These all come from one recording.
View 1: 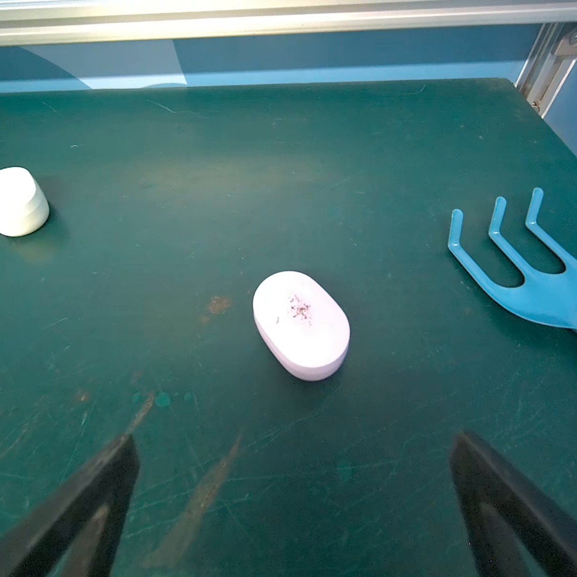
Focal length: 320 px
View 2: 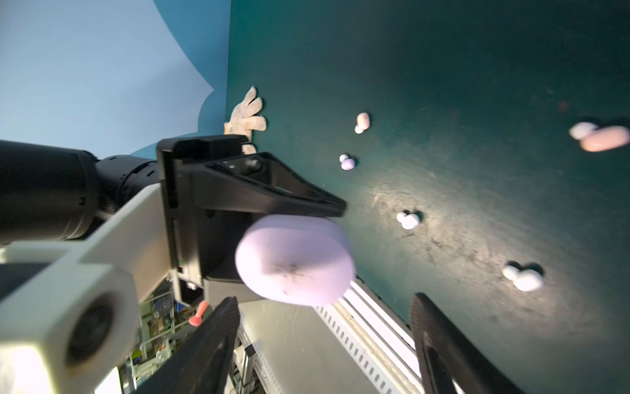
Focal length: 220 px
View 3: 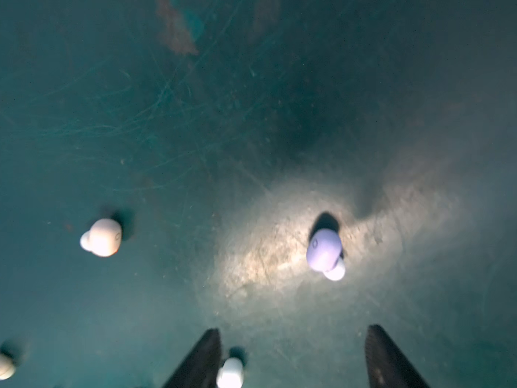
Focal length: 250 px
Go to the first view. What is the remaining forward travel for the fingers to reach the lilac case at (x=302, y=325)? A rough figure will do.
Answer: approx. 7 cm
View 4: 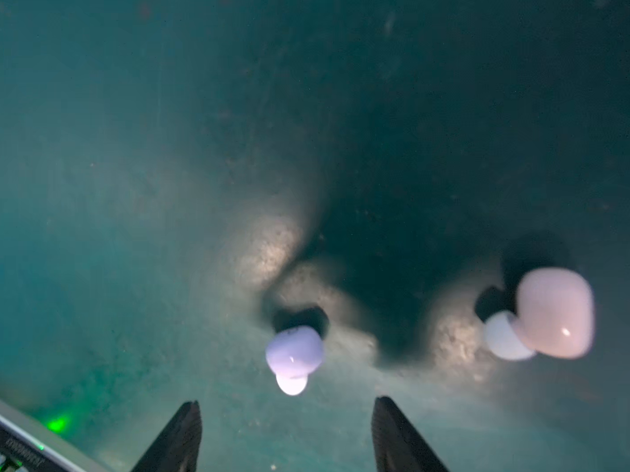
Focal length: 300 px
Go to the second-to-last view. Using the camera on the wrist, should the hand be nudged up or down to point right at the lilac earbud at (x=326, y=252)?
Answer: up
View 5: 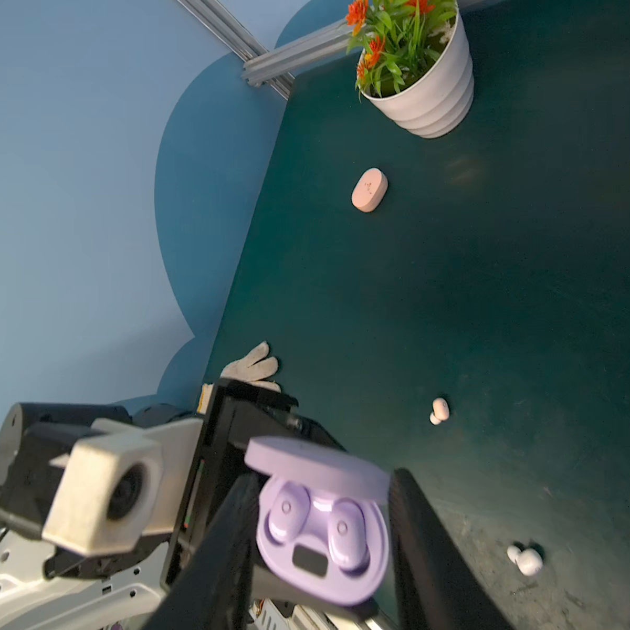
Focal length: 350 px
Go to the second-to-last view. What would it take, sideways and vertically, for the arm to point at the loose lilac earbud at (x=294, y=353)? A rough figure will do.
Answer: 1 cm right, 1 cm up
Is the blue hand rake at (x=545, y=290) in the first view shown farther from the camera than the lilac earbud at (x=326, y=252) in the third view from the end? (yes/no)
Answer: yes
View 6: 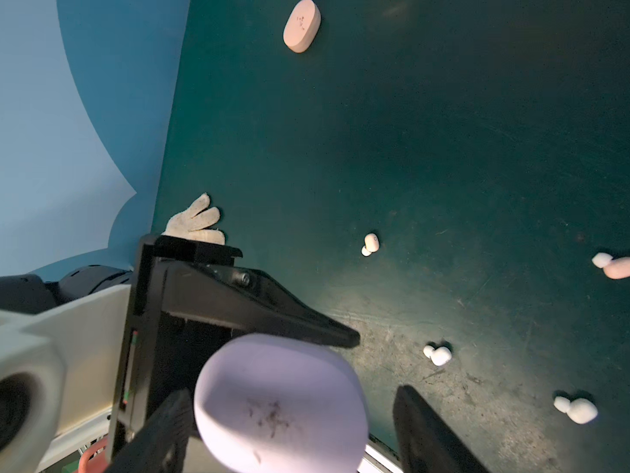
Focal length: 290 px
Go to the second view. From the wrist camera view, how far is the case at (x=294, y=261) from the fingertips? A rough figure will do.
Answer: approx. 2 cm
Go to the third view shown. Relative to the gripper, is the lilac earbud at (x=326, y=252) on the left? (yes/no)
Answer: no
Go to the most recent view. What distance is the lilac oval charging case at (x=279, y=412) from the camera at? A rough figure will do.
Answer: approx. 9 cm
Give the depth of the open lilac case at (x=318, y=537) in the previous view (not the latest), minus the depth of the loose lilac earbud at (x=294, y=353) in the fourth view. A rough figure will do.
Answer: 4 cm
